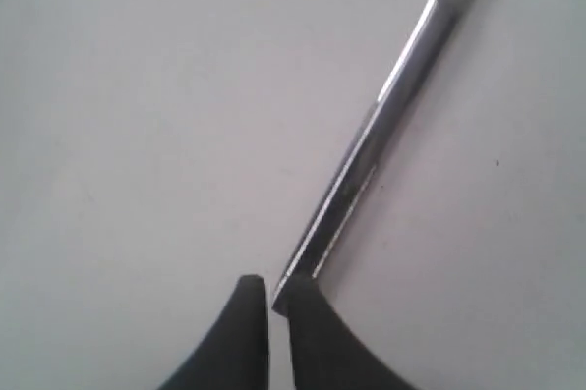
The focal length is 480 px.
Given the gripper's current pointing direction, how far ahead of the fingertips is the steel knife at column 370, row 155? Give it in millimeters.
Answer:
Close to 55 millimeters.
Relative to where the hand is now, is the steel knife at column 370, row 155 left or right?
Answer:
Pretty sure it's right.
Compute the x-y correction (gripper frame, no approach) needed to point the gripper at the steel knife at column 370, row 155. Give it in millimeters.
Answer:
It's 34 millimeters right and 33 millimeters up.
